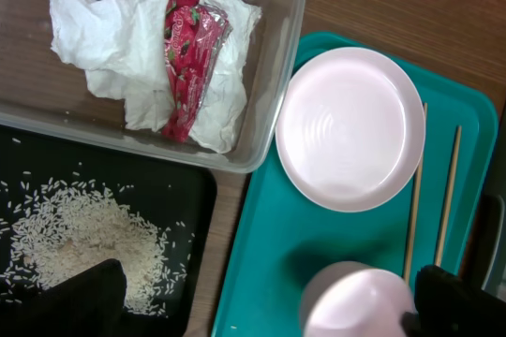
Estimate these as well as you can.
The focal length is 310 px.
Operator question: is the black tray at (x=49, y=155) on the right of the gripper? No.
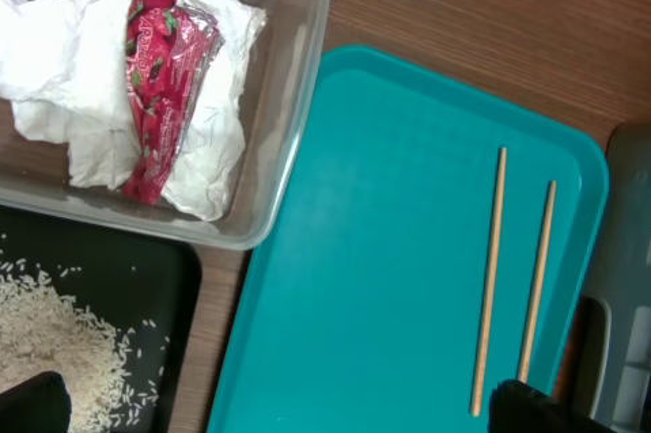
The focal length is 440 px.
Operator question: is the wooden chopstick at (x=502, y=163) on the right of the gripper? Yes.
